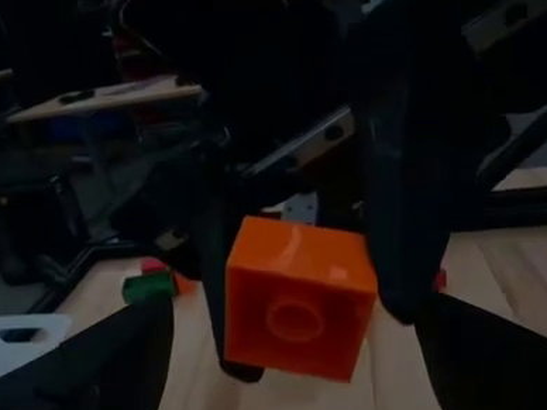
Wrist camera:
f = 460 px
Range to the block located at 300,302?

approx. 9.5 centimeters

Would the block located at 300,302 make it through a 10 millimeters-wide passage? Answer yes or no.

no

